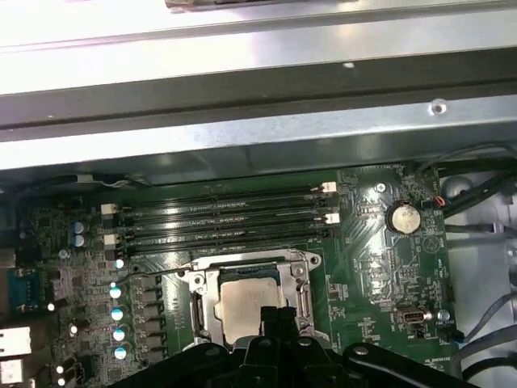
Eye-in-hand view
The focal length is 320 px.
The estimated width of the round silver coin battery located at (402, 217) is 2.3cm.
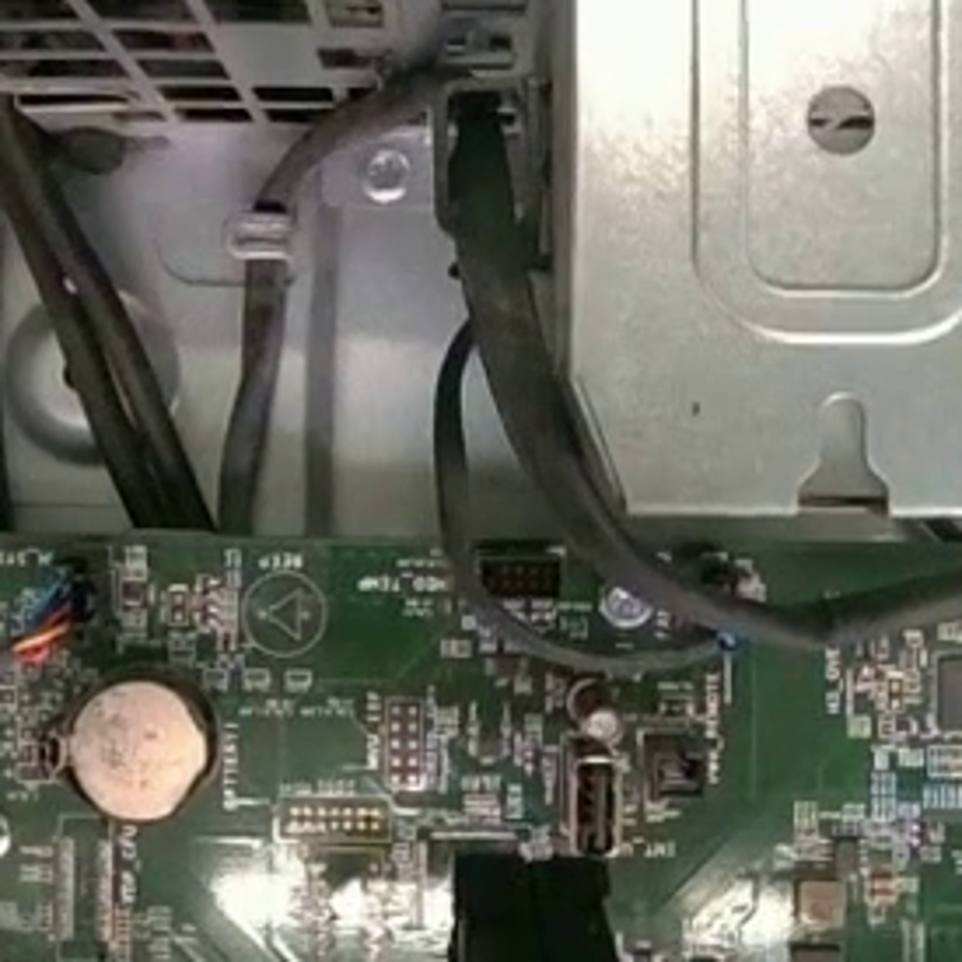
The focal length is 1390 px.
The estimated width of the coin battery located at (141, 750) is 1.9cm.
